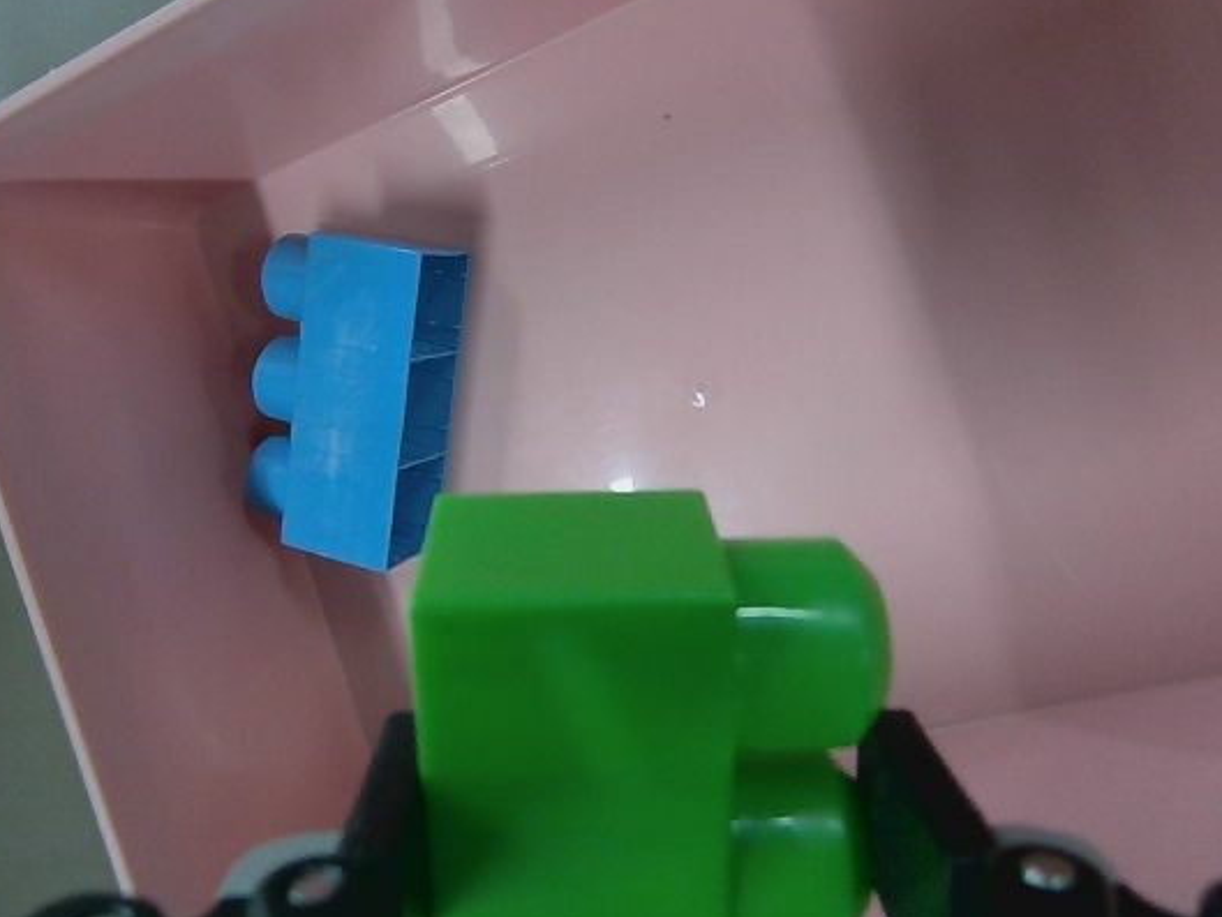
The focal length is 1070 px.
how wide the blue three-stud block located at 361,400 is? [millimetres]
Roughly 60mm
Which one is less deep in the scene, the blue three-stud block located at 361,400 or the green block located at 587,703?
The green block
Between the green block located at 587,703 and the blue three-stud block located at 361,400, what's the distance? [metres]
Roughly 0.193m
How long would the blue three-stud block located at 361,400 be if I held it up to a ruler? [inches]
Roughly 3.7in
